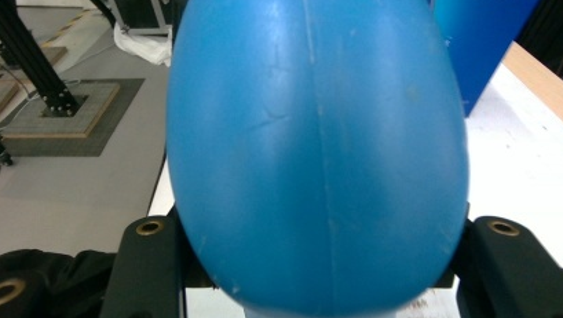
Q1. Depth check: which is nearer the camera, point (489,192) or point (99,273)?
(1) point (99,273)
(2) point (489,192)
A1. 2

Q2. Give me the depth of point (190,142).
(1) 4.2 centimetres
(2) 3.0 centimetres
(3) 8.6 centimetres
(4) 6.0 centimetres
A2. 4

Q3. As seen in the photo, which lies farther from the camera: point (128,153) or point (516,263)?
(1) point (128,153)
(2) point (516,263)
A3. 1

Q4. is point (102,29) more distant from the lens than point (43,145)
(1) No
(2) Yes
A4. 2

